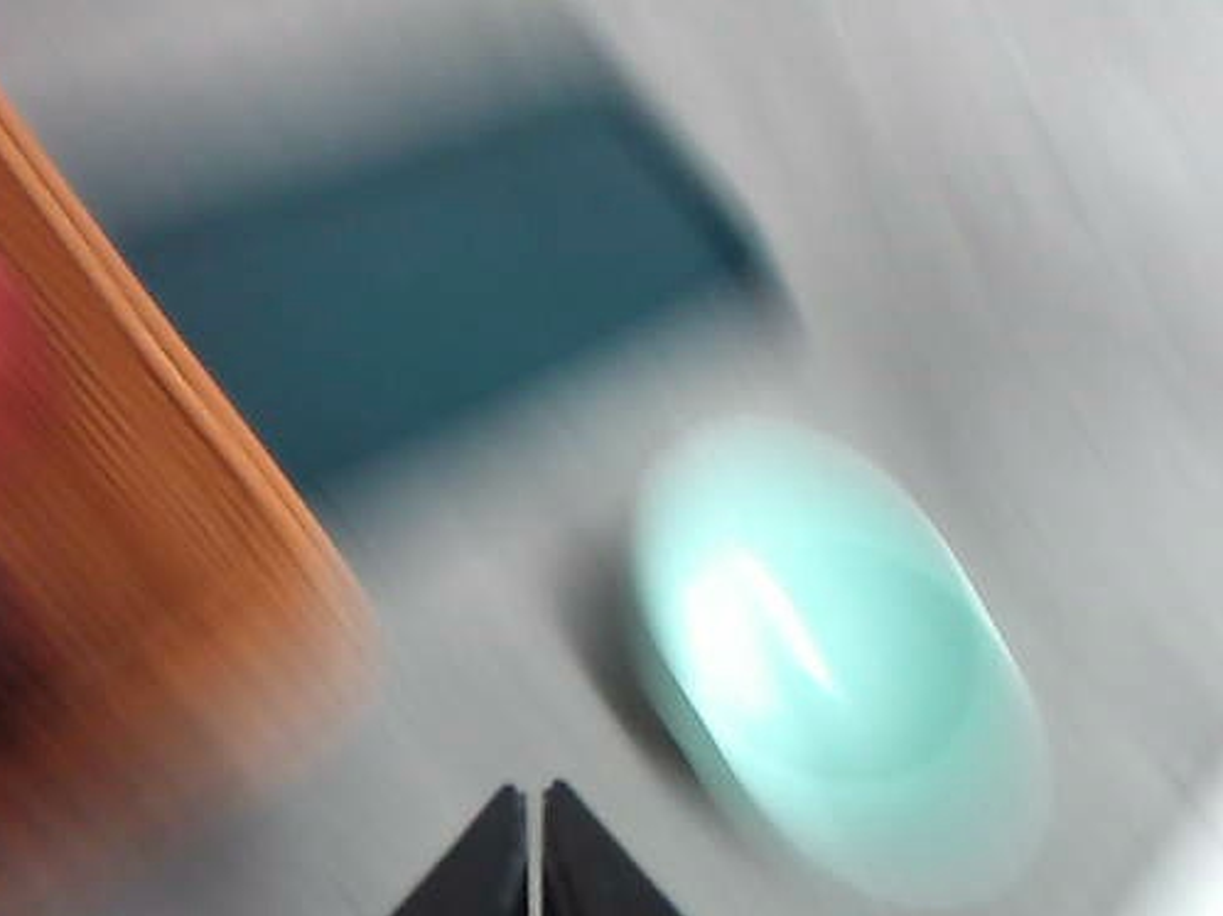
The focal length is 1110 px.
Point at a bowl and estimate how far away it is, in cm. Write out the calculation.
Location: (838, 671)
Edge pixels: (685, 448), (976, 900)
Size in pixels = √((976 - 685)² + (900 - 448)²) = 538 px
Physical size ≈ 20.4 cm
Depth = focal length · physical size / size in pixels = 1110 · 20.4 / 538 = 42.1 cm
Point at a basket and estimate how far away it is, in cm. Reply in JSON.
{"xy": [202, 575], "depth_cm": 34.3}
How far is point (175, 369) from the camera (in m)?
0.341
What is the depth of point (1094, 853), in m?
0.415
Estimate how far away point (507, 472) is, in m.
0.436
